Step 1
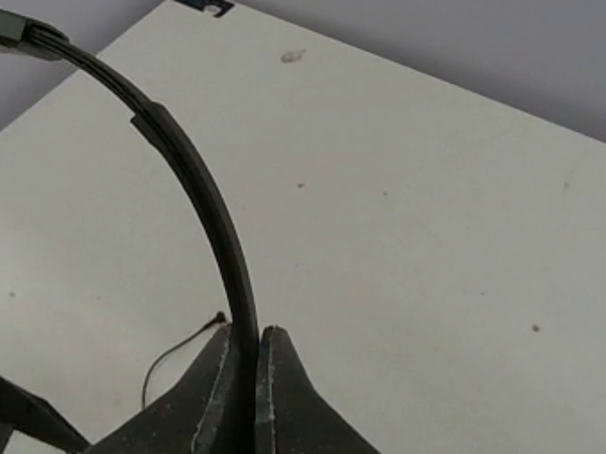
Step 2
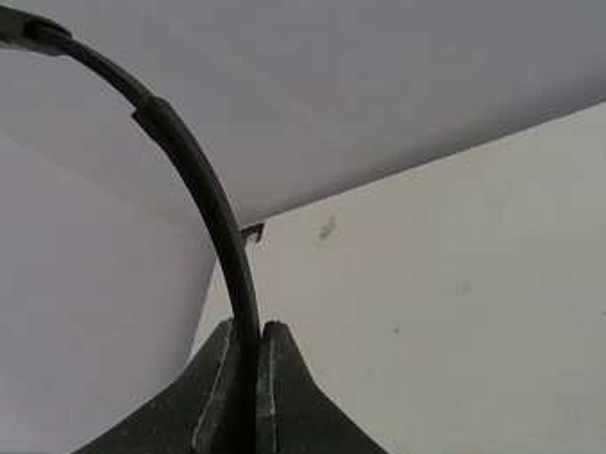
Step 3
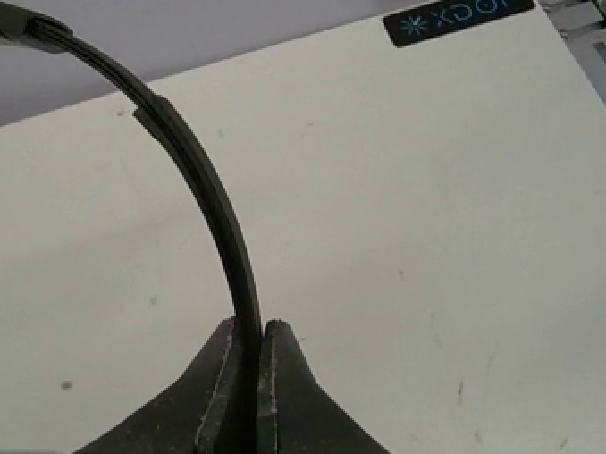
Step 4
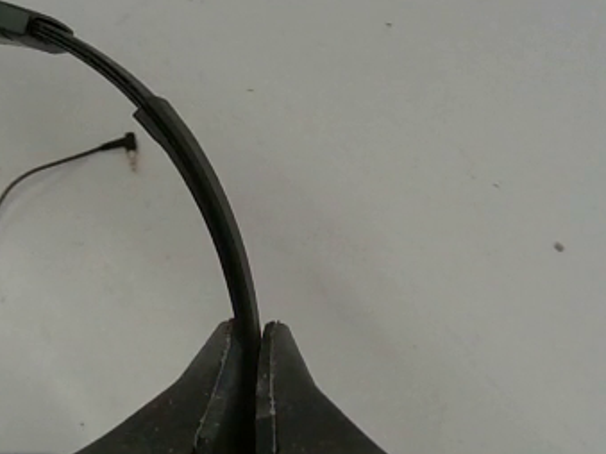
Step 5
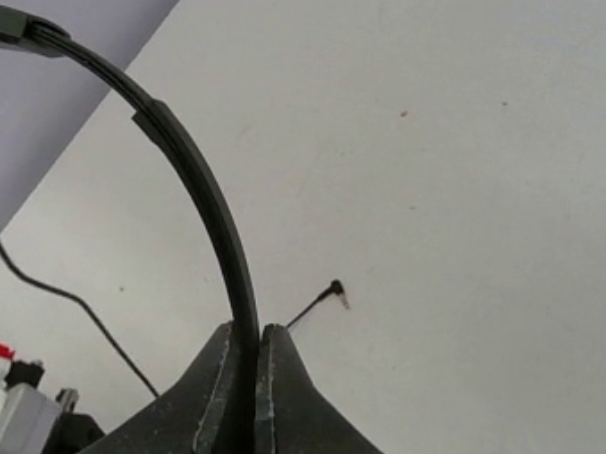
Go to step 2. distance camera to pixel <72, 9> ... 73 cm
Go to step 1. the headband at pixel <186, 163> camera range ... 12 cm
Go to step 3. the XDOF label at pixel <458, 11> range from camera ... 54 cm
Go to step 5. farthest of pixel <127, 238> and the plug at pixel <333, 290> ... Pixel <127, 238>
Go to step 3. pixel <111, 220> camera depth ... 47 cm
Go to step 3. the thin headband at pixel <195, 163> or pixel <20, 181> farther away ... Pixel <20, 181>
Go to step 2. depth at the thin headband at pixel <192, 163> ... 12 cm
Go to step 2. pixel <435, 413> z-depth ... 65 cm
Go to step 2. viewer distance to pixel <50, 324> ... 96 cm
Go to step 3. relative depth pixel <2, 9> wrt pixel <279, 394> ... 2 cm
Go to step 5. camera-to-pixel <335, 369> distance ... 55 cm
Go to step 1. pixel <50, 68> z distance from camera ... 98 cm
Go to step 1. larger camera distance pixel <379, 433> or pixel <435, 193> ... Pixel <435, 193>
